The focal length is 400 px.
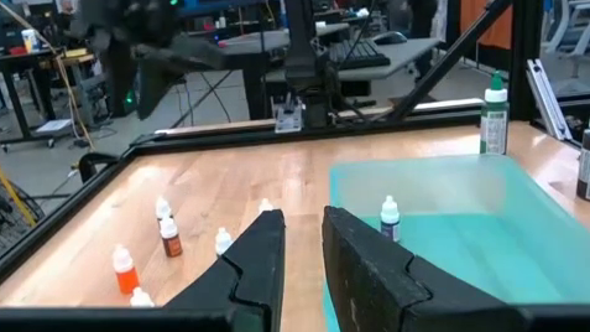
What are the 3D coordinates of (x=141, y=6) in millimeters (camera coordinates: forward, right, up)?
(372, -150, 155)

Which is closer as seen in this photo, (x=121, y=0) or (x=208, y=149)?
(x=121, y=0)

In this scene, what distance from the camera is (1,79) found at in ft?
12.27

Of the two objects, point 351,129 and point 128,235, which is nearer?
point 128,235

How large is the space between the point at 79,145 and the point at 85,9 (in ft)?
12.66

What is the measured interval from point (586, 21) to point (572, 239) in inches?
143.69

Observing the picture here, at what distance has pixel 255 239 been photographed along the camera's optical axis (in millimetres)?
83

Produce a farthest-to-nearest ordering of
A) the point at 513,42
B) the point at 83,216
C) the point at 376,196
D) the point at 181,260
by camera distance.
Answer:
the point at 513,42 → the point at 83,216 → the point at 376,196 → the point at 181,260

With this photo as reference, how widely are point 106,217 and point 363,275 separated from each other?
1.794ft

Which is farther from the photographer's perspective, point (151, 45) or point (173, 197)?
point (173, 197)

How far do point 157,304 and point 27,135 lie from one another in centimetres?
429.7

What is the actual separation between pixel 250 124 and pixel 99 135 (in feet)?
11.33

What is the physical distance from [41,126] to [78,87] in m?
0.66

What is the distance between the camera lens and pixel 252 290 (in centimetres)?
6.3

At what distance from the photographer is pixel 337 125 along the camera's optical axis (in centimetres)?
75.7

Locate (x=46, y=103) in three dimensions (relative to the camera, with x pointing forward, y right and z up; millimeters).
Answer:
(4038, -2665, 667)

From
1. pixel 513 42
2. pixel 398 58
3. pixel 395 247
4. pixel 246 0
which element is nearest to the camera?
pixel 395 247

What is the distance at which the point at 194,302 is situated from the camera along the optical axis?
0.06m

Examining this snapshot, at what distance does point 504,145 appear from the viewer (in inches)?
23.50

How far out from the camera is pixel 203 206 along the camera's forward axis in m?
0.55

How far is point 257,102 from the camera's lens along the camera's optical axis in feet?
3.83

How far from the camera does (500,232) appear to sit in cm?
42.6

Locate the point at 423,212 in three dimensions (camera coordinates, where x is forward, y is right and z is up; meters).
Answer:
(0.472, 0.145, -0.052)
